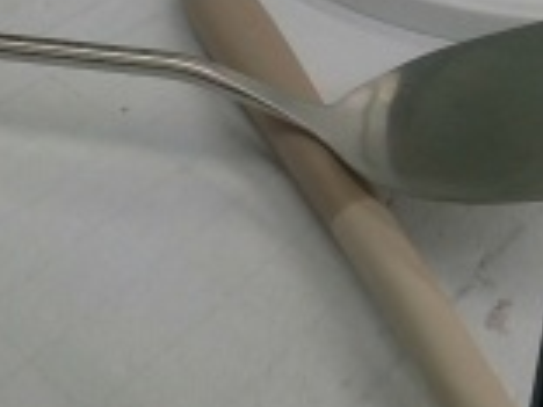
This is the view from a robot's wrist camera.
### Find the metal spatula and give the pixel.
<527, 109>

